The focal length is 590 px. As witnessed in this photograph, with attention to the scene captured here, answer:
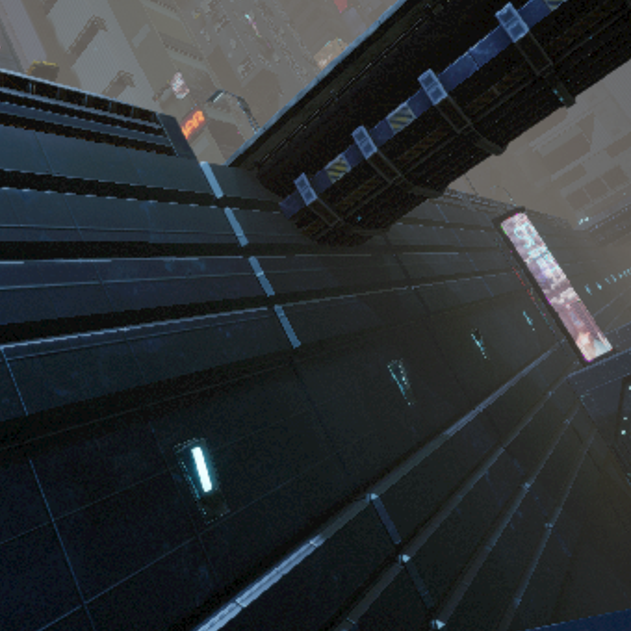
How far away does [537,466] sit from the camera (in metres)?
14.9

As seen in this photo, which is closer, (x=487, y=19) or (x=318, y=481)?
(x=318, y=481)

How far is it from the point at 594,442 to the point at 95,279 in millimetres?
17937

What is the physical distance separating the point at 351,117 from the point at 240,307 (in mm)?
3860

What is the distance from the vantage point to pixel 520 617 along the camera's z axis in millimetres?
10387

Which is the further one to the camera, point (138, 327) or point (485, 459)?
point (485, 459)

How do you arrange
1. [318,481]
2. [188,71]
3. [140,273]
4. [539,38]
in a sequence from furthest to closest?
[188,71]
[539,38]
[318,481]
[140,273]

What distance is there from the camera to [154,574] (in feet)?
18.4

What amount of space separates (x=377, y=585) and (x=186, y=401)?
3.54 meters

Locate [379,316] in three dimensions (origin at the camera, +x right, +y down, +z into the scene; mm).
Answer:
(1220, 10, 12140)

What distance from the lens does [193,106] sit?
4726 cm

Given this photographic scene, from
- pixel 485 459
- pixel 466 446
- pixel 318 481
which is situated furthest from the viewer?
pixel 485 459

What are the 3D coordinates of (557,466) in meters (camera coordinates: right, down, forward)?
(6.02, 3.81, 15.87)

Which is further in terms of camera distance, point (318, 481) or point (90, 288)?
point (318, 481)

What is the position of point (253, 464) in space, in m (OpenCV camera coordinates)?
(-0.81, 1.87, 7.45)

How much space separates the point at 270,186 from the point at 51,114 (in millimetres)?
4151

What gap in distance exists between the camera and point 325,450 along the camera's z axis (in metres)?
8.81

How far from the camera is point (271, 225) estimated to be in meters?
10.5

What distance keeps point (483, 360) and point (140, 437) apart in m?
11.9

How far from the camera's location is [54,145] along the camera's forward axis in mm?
7147

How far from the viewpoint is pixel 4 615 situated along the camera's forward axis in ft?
14.5

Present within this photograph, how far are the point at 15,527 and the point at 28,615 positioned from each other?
2.26 feet

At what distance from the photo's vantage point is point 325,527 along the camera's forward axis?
25.6 ft
